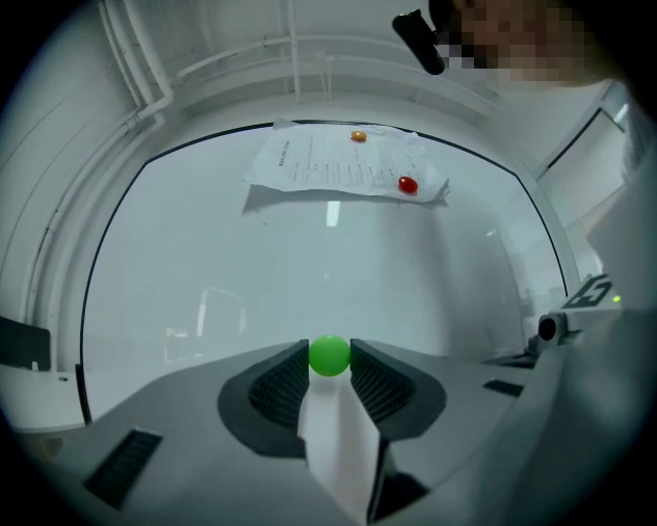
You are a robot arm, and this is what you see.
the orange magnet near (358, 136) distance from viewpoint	23 cm.
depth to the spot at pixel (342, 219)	17 cm.
